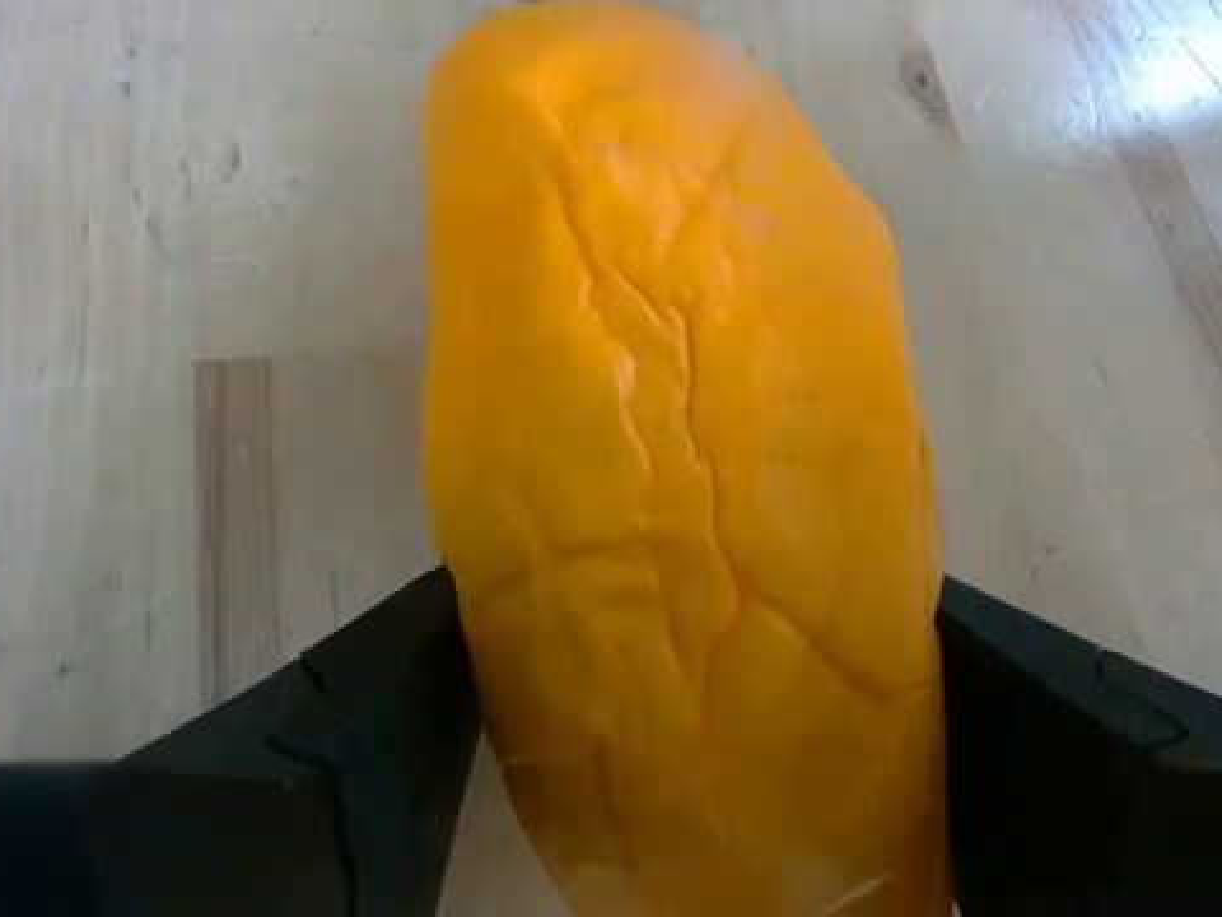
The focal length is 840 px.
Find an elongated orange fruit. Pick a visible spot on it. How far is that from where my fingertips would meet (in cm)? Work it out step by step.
Where the fingertips would meet: at (695, 595), depth ≈ 10.9 cm
Elongated orange fruit: at (683, 492), depth ≈ 7.0 cm
Forward = object depth − fingertip depth = 7.0 − 10.9 = -3.9 cm
Right of the fingertips ≈ -0.5 cm
Down from the fingertips ≈ -1.5 cm
Straight-line distance = √(forward² + right² + down²) = √((-3.9)² + (-0.5)² + (-1.5)²) = 4.2 cm
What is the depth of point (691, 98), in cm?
8.1
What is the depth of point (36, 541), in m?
0.106
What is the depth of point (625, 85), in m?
0.080
